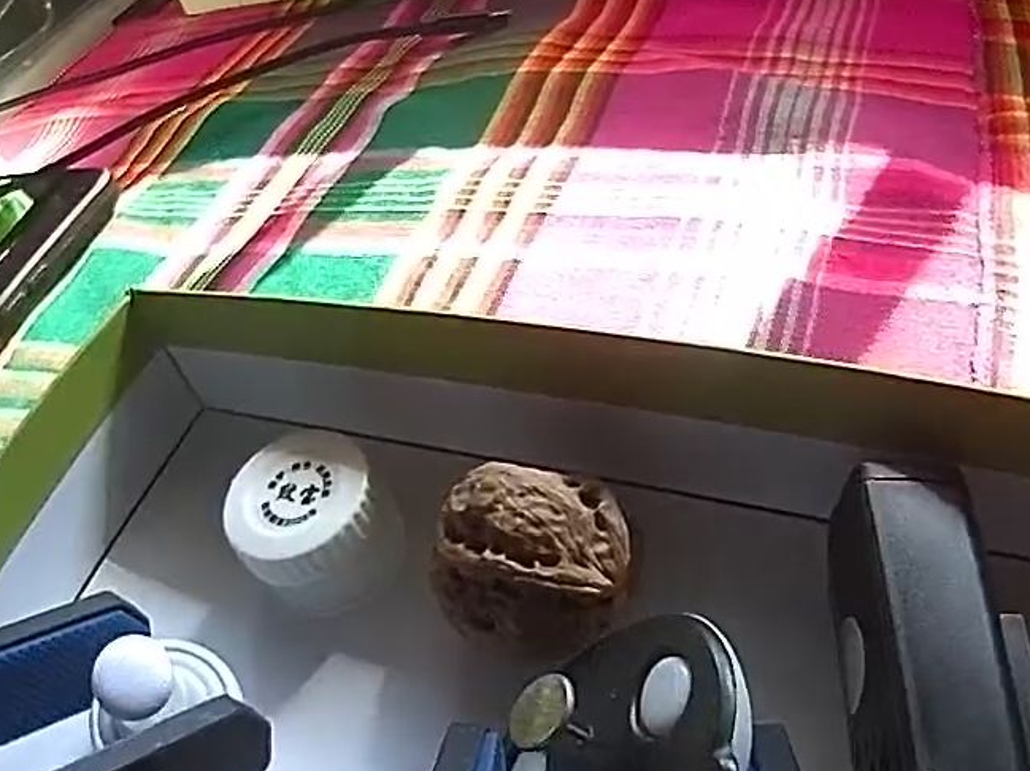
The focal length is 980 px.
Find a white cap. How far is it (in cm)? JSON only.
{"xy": [308, 522], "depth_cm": 15.0}
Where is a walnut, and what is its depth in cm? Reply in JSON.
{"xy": [529, 565], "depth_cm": 13.2}
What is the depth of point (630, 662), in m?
0.11
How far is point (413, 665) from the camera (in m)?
0.15
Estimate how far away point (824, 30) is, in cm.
25.4
